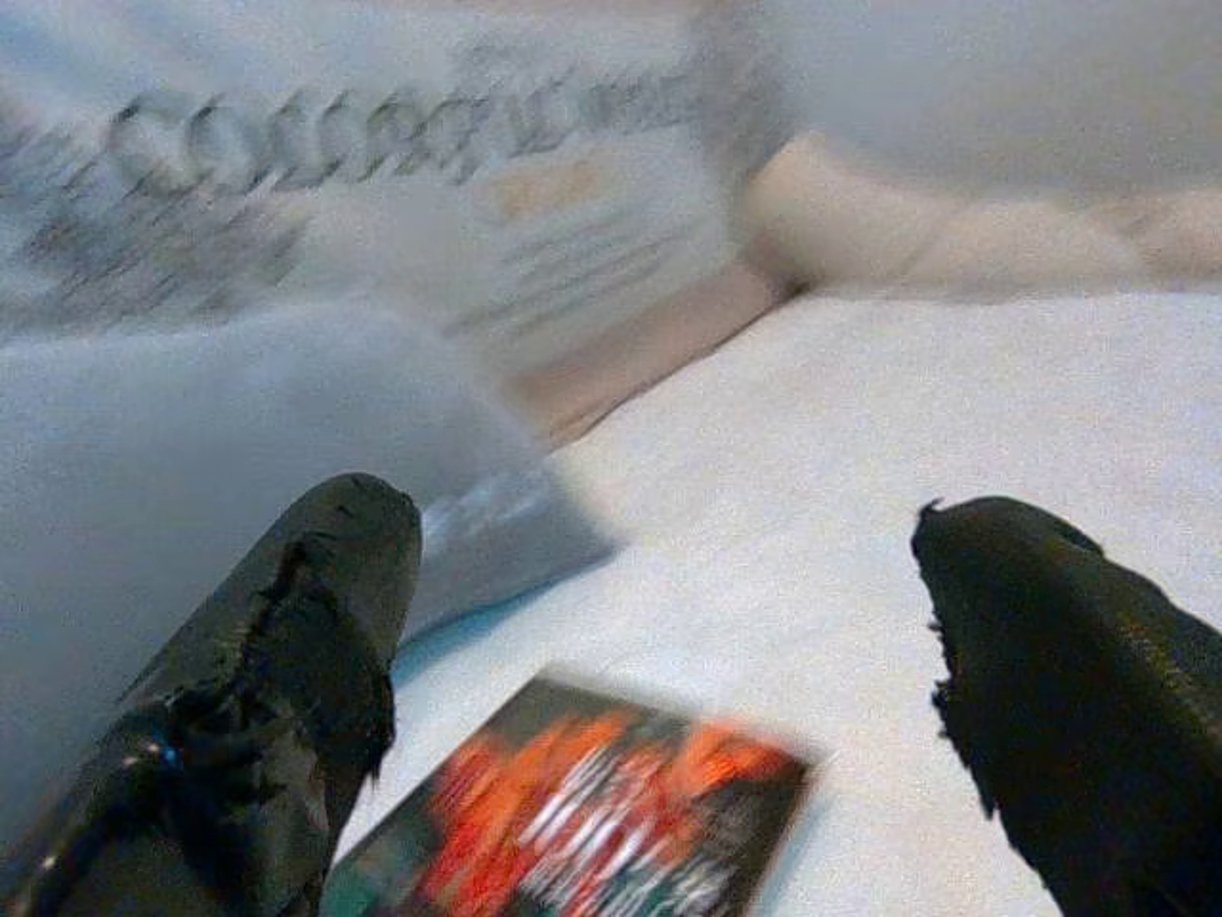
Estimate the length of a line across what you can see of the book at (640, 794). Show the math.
Actual size: about 15.5 cm
Edge pixels: (409, 794), (806, 794)
Size in the image = 806 - 409 = 397 px
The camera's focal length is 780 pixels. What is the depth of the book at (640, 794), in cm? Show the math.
Distance = focal length * actual size / size in the image = 780 * 15.5 / 397 = 30.5 cm
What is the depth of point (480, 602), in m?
0.425
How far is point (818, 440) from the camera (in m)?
0.596
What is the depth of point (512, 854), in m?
0.274
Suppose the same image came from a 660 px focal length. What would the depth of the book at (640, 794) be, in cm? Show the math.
Distance = focal length * actual size / size in the image = 660 * 15.5 / 397 = 25.8 cm
